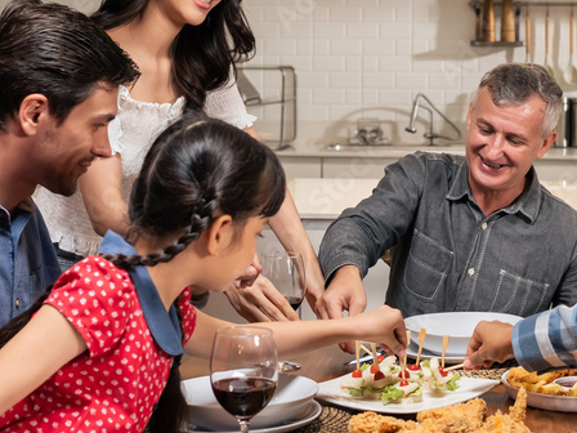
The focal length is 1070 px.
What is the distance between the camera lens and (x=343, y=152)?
6.17 meters

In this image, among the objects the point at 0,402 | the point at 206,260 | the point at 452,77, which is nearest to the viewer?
the point at 0,402

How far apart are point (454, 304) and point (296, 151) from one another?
3483mm

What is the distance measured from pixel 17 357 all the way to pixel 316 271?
126 cm

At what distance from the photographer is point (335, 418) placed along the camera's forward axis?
1.75 metres

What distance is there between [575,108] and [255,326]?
200 inches

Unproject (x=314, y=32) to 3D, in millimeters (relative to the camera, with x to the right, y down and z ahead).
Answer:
(168, -1155, 6787)

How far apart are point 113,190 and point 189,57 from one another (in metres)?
0.50

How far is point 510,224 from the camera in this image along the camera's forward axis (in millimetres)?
2893

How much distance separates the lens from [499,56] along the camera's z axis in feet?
21.8

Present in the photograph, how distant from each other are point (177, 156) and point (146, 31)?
127 centimetres

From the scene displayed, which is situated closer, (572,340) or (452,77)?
(572,340)

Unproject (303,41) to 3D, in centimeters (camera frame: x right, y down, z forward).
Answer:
(10, -110, 680)

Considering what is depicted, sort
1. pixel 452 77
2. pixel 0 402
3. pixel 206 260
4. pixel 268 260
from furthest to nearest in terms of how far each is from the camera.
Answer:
pixel 452 77, pixel 268 260, pixel 206 260, pixel 0 402

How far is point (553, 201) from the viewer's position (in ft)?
9.67

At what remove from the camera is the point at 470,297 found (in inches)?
113

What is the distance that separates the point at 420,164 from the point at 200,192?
155 centimetres

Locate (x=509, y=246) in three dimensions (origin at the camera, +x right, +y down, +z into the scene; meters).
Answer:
(0.60, 0.08, 2.87)

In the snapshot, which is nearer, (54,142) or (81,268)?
(81,268)

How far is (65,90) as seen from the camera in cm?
179

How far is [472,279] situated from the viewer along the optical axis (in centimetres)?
288

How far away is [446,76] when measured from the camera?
6713 millimetres

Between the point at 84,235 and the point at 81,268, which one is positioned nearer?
the point at 81,268
